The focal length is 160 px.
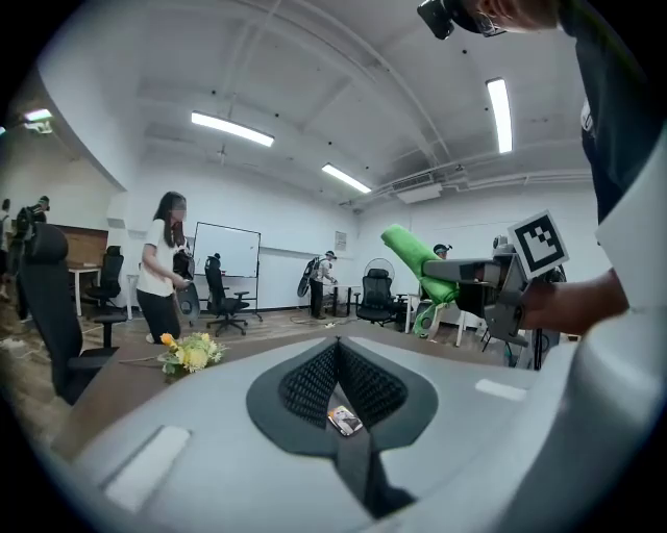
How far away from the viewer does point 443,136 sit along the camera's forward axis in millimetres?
1948

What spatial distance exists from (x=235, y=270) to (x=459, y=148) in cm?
470.0

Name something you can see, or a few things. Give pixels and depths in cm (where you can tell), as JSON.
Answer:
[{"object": "tag", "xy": [344, 421]}, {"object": "cloth", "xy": [414, 254], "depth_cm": 22.6}]

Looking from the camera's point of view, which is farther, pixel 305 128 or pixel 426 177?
pixel 426 177

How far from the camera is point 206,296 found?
7.816 feet

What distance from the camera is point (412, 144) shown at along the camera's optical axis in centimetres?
227.9

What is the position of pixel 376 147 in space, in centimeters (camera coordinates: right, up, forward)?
(77.0, 212.6, 248.4)

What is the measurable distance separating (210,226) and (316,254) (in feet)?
7.965

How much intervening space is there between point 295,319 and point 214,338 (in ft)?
5.108

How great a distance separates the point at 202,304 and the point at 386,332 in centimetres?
316.4

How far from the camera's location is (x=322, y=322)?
2967 millimetres

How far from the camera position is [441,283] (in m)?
0.194

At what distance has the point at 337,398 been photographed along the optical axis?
0.284 m

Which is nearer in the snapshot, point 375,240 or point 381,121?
point 381,121

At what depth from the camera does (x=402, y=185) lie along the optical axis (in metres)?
2.917

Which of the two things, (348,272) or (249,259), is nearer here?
(249,259)

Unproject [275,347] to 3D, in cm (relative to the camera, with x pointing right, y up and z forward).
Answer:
(-23.0, -33.2, 54.6)

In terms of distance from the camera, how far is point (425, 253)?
222mm
